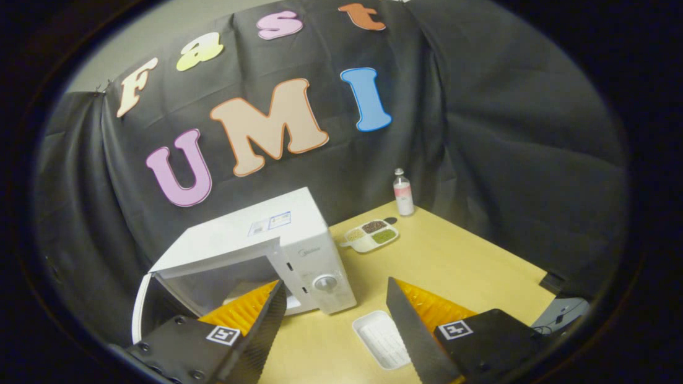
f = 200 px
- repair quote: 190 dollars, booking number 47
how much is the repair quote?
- the repair quote is 190 dollars.
- Find the depth of the empty white tray near x=378, y=337.
- Approx. 27.2 cm
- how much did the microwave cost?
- i can't tell the price of the microwave from the photo.
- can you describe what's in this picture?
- a fisheye view of a gripper reaching toward a white microwave with its door open on a light wooden table, with a bottle, a divided dish and a white tray nearby and colorful letters on a black curtain behind.
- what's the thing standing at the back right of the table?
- a small bottle
